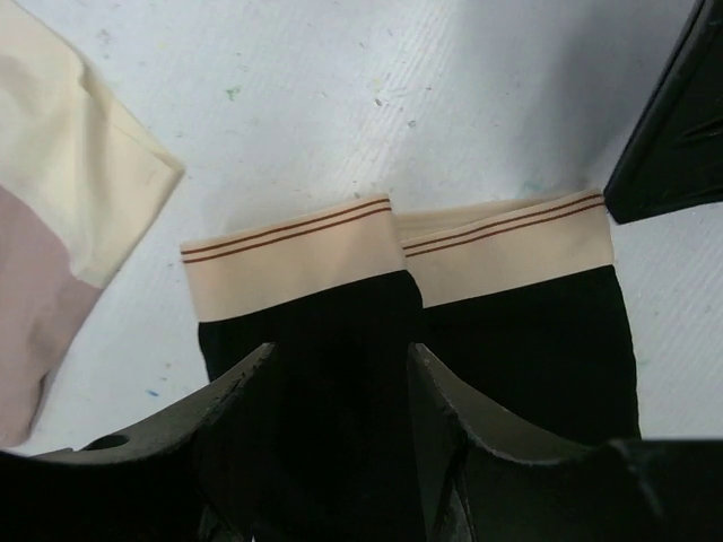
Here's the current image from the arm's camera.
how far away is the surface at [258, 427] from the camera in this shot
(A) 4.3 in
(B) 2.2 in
(A)
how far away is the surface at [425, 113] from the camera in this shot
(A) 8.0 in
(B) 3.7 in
(A)
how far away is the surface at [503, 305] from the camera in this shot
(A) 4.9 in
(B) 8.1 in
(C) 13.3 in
(B)
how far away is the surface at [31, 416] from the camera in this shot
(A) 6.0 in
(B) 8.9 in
(B)
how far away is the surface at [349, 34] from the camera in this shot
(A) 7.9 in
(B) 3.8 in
(A)
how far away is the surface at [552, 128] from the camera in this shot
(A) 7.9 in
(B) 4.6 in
(A)
